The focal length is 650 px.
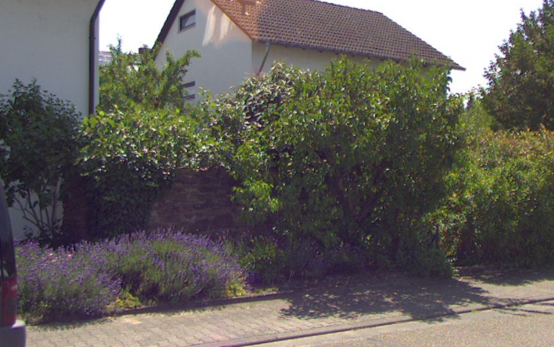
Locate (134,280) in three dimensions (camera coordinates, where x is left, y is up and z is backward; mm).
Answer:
(1763, -1264, -7925)

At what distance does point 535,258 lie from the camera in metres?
11.5

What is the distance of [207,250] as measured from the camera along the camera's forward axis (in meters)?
8.44

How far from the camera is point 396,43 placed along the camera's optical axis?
24805mm

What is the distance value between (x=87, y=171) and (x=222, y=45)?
13.1 metres

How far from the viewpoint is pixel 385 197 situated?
10.6m

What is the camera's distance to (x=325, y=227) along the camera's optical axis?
11.6 metres

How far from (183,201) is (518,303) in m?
4.88

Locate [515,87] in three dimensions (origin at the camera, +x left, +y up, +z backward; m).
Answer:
(-6.57, 2.29, -18.14)

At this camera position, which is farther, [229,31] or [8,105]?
[229,31]

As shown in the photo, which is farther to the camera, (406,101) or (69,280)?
(406,101)

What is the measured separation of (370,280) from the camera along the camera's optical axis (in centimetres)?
939

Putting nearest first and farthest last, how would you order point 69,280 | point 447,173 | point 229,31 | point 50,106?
point 69,280
point 447,173
point 50,106
point 229,31

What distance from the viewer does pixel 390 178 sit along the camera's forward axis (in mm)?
10328

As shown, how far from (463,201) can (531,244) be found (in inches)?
63.1

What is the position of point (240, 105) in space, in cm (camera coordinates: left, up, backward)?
(68, 118, -1181)

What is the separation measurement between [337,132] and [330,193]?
1.91m

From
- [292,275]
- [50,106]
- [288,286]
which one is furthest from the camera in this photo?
[50,106]

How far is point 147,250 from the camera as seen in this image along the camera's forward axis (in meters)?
7.93

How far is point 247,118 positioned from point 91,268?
5.35 metres

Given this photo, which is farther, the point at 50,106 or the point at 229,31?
the point at 229,31

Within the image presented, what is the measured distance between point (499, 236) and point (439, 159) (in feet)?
6.46

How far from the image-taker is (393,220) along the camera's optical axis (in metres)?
10.1
